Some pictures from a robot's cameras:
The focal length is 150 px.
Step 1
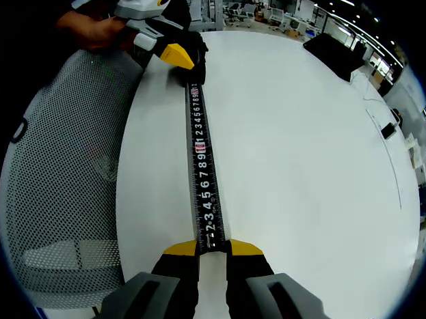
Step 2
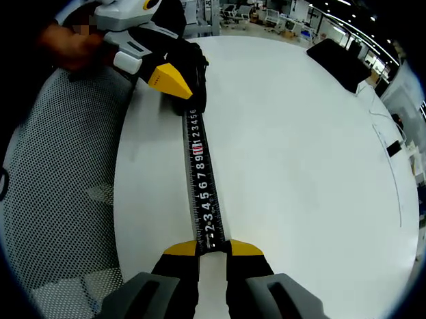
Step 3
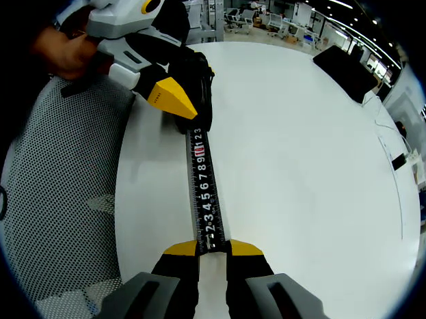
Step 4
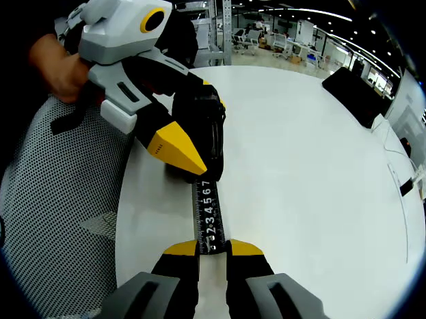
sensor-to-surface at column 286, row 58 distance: 274.9 cm.
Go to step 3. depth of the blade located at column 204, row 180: 12.7 cm.
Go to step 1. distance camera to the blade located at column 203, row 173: 13.1 cm.
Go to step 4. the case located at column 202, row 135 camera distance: 12.3 cm.
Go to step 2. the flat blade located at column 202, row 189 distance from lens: 12.3 cm.
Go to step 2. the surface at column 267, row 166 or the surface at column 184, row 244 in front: The surface at column 184, row 244.
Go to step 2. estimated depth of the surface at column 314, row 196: 13.8 cm.
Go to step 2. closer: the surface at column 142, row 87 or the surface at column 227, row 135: The surface at column 227, row 135.
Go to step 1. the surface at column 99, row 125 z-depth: 17.0 cm.
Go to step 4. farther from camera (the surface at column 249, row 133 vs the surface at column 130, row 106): The surface at column 249, row 133.
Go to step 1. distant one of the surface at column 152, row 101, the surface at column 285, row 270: The surface at column 152, row 101.
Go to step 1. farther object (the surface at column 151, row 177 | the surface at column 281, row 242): The surface at column 151, row 177.
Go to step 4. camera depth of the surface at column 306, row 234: 11.9 cm.
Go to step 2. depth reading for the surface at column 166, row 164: 15.9 cm.
